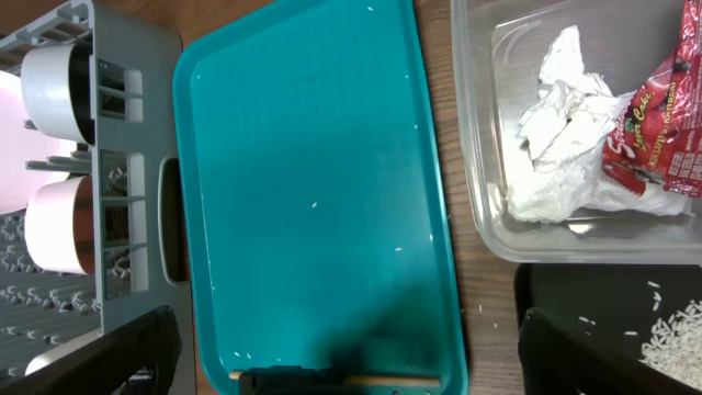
- left/right + up/down from the gripper's centerline to the red crinkled snack wrapper
Round it. Spell it out.
- seventeen centimetres right; one centimetre up
- what's the forward distance to the smooth teal tray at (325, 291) from the fingertips along the approach axis
Round it. Spell it out.
- twenty-one centimetres
- What distance along the pointing axis separates the jaws from the red crinkled snack wrapper? Round it. Spell it out.
- twelve centimetres
